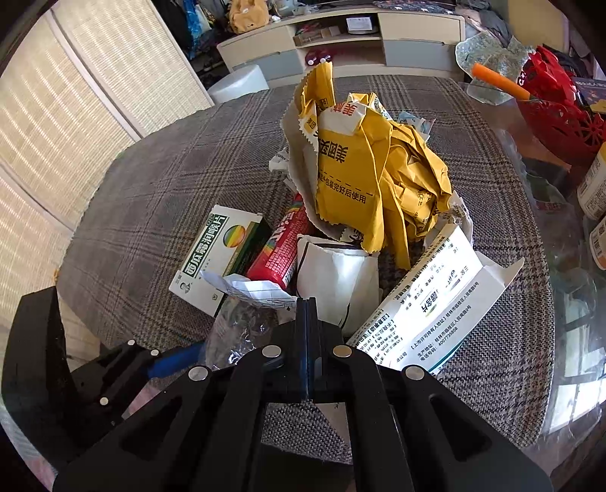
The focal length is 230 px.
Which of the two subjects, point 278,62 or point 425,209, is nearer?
point 425,209

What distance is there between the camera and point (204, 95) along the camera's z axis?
953 mm

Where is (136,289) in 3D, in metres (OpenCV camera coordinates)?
(-0.214, 0.052, 0.241)

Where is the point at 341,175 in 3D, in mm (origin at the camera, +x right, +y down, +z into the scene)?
(21, -39, 118)

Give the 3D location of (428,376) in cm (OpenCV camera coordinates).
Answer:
(4.2, 4.3, 6.1)

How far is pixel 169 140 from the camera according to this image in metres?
0.430

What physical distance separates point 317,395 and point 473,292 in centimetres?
10.8

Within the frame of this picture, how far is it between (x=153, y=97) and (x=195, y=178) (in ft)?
2.683

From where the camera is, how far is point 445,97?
9.94 inches

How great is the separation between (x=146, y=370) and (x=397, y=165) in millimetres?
217

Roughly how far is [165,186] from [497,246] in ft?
1.461

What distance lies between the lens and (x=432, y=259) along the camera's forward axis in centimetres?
11.0

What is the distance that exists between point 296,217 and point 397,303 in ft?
0.315

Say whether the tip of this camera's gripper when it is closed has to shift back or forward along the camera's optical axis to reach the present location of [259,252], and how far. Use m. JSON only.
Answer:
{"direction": "forward", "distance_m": 0.061}

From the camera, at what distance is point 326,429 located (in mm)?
126

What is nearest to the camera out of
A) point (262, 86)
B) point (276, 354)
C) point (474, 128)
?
point (276, 354)

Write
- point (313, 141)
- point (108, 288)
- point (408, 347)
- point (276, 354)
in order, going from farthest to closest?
point (108, 288) → point (313, 141) → point (408, 347) → point (276, 354)

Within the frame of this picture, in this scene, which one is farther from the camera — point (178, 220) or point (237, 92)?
point (237, 92)

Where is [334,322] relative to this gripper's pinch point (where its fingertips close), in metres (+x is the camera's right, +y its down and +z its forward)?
(0.018, 0.008, 0.006)

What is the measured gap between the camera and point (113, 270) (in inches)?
10.98

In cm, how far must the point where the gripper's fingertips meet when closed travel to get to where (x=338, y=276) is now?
2.8

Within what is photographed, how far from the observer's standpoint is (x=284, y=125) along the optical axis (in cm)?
14.4

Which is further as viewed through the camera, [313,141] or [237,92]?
[237,92]

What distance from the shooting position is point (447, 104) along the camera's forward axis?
24.3cm

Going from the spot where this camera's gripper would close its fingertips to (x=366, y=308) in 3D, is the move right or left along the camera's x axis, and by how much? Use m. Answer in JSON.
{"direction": "right", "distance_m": 0.038}

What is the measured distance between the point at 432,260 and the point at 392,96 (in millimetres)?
299

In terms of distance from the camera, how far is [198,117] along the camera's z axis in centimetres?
43.7
